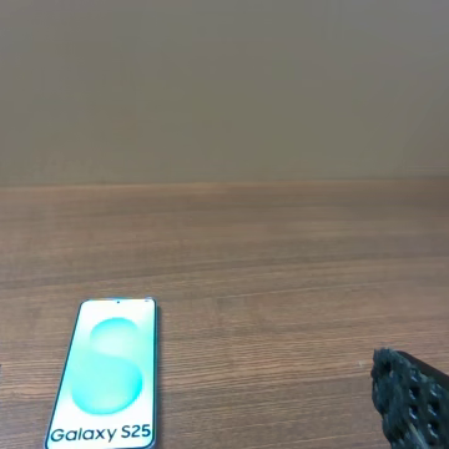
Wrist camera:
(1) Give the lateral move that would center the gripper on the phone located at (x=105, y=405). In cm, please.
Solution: left 6.0 cm
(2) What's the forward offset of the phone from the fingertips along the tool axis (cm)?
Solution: 12.4 cm
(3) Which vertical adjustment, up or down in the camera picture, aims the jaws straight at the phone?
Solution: down
